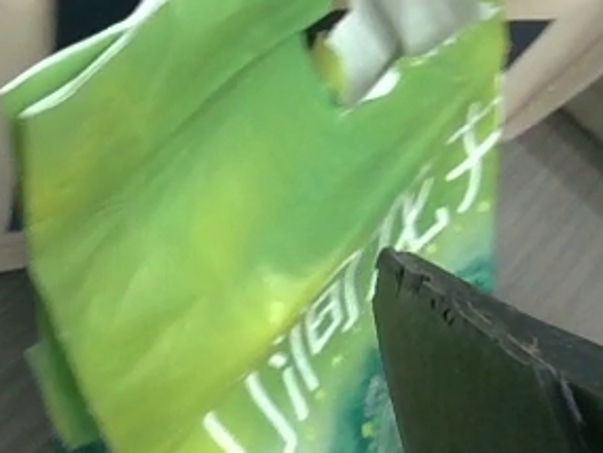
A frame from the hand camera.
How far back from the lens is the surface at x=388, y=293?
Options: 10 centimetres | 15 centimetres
15 centimetres

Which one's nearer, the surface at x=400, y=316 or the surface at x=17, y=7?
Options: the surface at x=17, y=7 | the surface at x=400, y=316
the surface at x=400, y=316

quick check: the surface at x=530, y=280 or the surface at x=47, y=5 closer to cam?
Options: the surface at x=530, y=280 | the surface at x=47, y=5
the surface at x=47, y=5

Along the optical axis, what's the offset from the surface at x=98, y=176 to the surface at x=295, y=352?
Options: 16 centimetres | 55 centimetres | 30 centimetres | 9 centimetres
9 centimetres

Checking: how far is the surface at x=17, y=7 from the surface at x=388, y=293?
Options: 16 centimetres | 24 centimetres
16 centimetres

